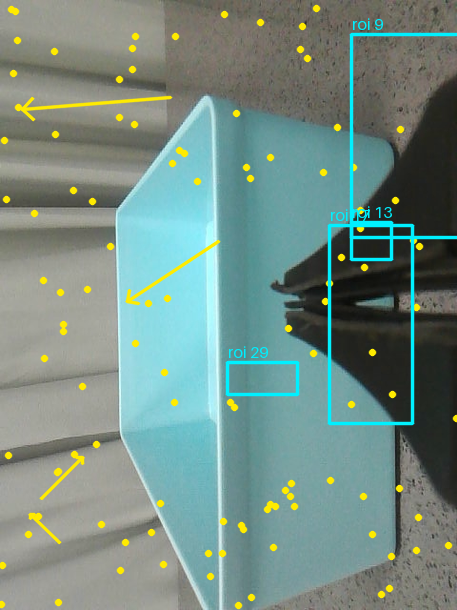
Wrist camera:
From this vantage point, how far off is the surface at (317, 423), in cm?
22.0 cm
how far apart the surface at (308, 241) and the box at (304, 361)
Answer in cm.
5.5 cm
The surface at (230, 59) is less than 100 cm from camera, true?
yep
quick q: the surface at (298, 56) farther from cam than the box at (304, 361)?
yep
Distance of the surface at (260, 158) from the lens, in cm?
20.4 cm
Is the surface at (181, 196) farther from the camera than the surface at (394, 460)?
yep
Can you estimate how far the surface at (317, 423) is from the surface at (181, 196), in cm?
23.4 cm
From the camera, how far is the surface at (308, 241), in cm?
21.6 cm
